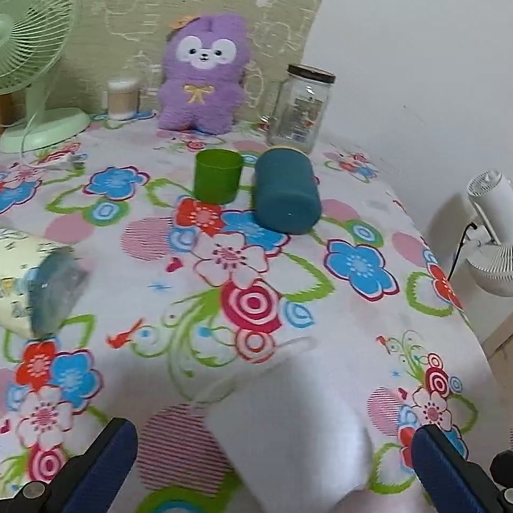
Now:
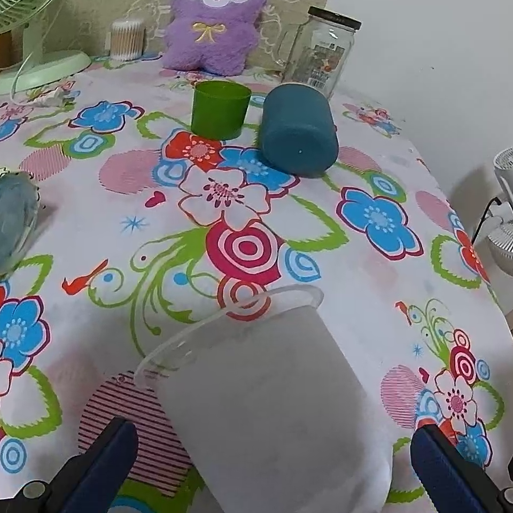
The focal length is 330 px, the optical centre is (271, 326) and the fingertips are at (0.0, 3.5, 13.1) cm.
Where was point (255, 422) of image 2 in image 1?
[275, 434]
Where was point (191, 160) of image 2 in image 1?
[198, 226]
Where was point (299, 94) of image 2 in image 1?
[287, 159]
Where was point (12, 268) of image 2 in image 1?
[59, 326]
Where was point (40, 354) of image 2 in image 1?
[97, 397]
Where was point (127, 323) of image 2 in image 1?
[166, 369]
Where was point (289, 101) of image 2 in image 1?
[279, 168]
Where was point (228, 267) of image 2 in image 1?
[240, 321]
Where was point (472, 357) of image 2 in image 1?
[445, 375]
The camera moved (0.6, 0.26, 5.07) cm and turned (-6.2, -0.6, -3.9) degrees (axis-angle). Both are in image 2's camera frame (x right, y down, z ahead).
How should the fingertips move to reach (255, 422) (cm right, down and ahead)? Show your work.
Match in image 1: (275, 434)
Lens distortion: too large to triangulate
Depth ≈ 12.1 cm
Right of the camera = (x - centre x) · depth / focal length = (255 - 271) · 12.1 / 330 = -0.6 cm
Down from the camera = (y - centre y) · depth / focal length = (422 - 326) · 12.1 / 330 = 3.5 cm
Offset = (right, down, depth) - fingertips = (-0.6, 3.5, 12.1) - (0.0, 3.5, 13.1) = (-0.6, 0.0, -1.0) cm
Would the fingertips close on that exact spot? yes
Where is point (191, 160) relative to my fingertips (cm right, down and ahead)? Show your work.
Match in image 1: (198, 226)
Lens distortion: too large to triangulate
Depth ≈ 23.4 cm
Right of the camera ≈ -6.5 cm
Down from the camera ≈ -13.4 cm
Offset = (right, down, depth) - fingertips = (-6.5, -13.4, 23.4) - (0.0, 3.5, 13.1) = (-6.5, -16.9, 10.3) cm
Would the fingertips close on that exact spot? no
